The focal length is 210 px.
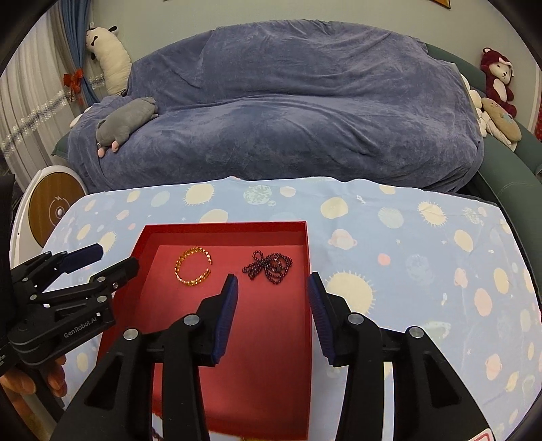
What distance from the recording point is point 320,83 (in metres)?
0.856

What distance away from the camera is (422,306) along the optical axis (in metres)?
0.206

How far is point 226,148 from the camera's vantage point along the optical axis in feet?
2.475

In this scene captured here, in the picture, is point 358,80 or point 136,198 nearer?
point 136,198

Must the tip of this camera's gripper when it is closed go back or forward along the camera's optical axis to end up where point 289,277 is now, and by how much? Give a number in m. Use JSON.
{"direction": "forward", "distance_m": 0.131}

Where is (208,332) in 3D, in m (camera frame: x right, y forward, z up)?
(-0.026, 0.075, -0.042)

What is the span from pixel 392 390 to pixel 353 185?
1.091 feet

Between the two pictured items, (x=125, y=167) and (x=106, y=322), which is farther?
(x=125, y=167)

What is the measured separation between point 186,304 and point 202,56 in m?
1.357

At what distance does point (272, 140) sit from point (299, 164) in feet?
0.450

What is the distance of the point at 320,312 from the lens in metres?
0.092

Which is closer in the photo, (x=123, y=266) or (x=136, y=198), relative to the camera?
(x=123, y=266)

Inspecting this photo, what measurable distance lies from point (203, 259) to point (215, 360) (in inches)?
9.37

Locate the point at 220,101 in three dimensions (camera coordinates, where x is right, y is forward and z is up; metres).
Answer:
(-0.288, 0.987, 0.704)

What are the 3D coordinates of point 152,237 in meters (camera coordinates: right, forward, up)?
(-0.191, 0.295, -0.015)

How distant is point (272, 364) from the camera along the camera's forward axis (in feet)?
0.629

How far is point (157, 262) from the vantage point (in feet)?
0.960

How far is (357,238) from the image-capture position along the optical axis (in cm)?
28.8

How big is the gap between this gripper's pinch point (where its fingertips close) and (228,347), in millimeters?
135

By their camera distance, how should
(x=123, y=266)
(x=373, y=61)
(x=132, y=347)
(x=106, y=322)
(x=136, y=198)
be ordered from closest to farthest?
1. (x=132, y=347)
2. (x=106, y=322)
3. (x=123, y=266)
4. (x=136, y=198)
5. (x=373, y=61)

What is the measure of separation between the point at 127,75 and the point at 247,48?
40.08 inches

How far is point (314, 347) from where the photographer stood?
0.200 metres

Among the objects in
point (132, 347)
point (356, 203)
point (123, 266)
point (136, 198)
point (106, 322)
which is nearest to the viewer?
point (132, 347)

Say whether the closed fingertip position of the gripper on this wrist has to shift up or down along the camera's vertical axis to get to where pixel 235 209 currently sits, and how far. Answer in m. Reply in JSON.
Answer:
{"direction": "up", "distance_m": 0.069}

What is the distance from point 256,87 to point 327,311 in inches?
45.00

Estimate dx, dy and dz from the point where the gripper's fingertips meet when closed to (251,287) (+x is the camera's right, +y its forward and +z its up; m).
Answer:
(-0.027, 0.128, -0.038)

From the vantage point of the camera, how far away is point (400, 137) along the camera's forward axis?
65.3 cm
